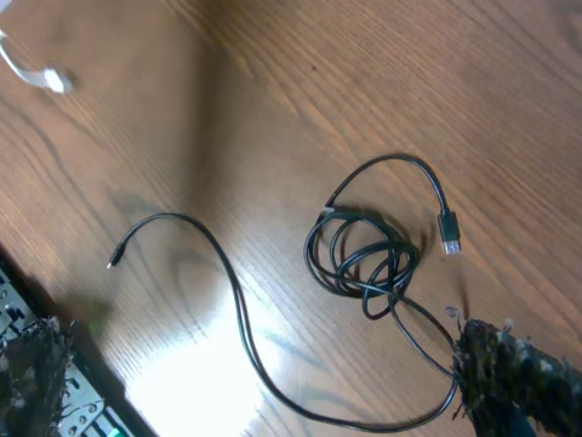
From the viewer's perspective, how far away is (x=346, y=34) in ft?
1.460

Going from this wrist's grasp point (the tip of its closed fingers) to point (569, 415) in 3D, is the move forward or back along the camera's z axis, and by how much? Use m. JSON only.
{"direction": "back", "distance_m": 0.027}

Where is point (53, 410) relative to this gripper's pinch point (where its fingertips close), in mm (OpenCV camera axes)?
(-45, 11, -8)

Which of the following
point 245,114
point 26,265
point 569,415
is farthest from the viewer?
point 26,265

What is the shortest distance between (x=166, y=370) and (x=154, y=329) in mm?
49

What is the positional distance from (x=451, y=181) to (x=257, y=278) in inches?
8.92

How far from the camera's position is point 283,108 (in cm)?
44.9

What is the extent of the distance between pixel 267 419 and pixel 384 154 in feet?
1.021

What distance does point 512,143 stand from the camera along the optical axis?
1.353 feet

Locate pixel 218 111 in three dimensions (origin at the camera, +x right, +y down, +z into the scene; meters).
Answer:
(-0.086, -0.127, 0.459)

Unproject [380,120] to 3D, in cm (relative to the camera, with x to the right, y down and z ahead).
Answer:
(9.4, -10.5, 43.2)

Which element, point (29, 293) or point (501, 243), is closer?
point (501, 243)

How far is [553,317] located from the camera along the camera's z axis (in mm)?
396

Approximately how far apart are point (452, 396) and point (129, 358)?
35.5 centimetres

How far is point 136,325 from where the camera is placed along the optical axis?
456 mm

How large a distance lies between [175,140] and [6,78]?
28.1 centimetres

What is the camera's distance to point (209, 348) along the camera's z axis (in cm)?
44.0

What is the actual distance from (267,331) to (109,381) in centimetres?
20.7

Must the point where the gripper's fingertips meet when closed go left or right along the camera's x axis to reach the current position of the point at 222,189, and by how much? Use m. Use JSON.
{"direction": "left", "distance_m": 0.070}

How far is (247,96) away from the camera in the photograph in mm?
456

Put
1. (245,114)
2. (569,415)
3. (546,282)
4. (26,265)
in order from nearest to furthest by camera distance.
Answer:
(569,415) < (546,282) < (245,114) < (26,265)

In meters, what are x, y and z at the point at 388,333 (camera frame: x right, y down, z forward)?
(0.099, 0.117, 0.415)

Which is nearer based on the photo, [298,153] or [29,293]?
[298,153]

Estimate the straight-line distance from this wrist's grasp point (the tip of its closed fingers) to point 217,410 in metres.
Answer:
0.391

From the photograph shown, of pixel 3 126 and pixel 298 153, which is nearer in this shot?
pixel 298 153

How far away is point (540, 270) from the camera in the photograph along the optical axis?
1.313 feet

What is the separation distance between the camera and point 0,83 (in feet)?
1.675
